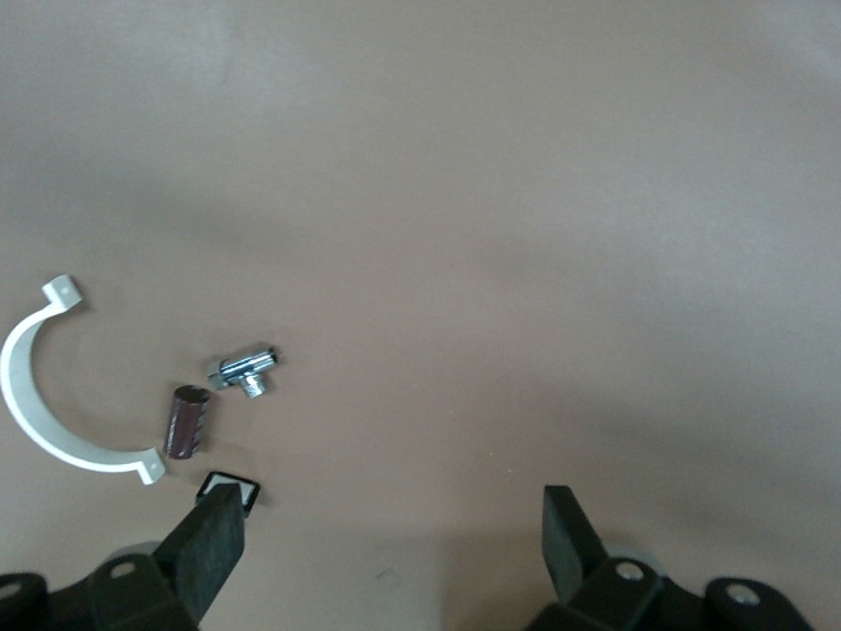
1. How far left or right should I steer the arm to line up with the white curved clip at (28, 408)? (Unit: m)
Roughly 0.345 m left.
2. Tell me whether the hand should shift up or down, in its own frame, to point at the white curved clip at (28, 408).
It's down in the gripper's frame.
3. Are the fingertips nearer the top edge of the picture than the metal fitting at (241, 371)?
No.
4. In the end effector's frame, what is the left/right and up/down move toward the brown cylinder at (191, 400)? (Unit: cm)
Move the gripper 19.4 cm left and 3.1 cm down.
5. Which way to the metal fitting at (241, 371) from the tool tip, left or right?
Hmm, left.
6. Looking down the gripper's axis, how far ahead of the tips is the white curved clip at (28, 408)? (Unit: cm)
About 28.5 cm.
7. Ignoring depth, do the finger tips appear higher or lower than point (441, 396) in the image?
In the image, the finger tips appear lower than point (441, 396).
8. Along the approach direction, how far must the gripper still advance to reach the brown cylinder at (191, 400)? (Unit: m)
Roughly 0.277 m.
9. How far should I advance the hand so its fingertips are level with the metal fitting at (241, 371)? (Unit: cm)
Approx. 27.3 cm.
